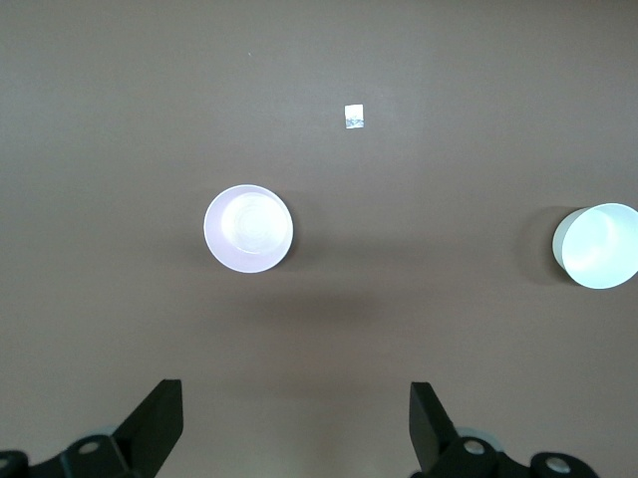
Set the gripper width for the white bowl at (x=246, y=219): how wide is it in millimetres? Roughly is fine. 123 millimeters
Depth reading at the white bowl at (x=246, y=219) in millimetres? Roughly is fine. 551 millimeters
